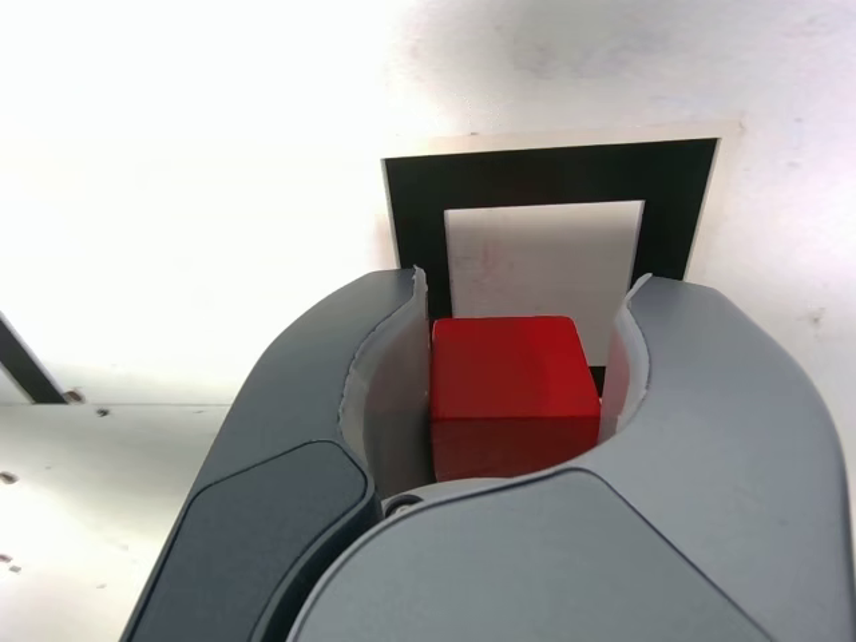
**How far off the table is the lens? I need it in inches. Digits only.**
6

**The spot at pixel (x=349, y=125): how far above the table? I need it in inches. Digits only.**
0

